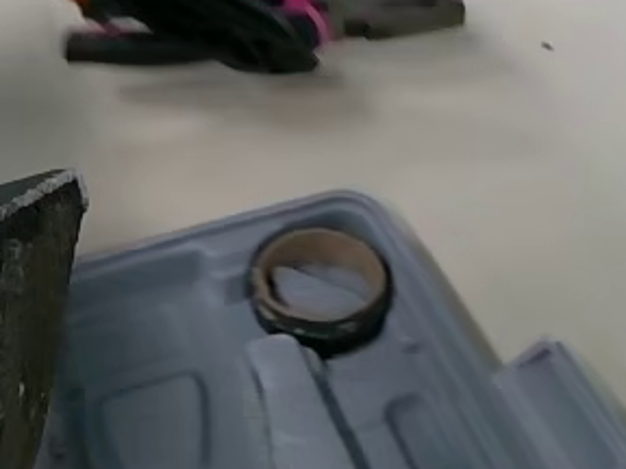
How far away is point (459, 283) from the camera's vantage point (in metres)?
0.275

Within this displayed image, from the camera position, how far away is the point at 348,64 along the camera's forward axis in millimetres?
362

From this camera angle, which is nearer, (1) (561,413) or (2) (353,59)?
(1) (561,413)

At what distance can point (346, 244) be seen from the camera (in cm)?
27.1

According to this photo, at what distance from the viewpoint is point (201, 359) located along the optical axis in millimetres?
254

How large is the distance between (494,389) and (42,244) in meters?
0.172

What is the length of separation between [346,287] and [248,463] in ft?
0.206

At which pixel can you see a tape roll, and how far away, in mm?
(318, 276), 270 mm

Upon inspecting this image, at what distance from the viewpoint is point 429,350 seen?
254 millimetres

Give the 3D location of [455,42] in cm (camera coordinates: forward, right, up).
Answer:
(37.4, 6.3, 8.5)

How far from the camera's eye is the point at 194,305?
267 mm

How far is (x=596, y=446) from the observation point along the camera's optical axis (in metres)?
0.219

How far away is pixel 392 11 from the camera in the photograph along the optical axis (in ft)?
1.176

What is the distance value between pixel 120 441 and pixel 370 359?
7.3cm

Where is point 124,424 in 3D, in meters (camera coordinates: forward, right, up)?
(0.237, -0.052, -0.051)

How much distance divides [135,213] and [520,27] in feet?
0.651

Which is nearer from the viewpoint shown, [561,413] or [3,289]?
[3,289]

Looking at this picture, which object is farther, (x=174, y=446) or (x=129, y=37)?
(x=129, y=37)
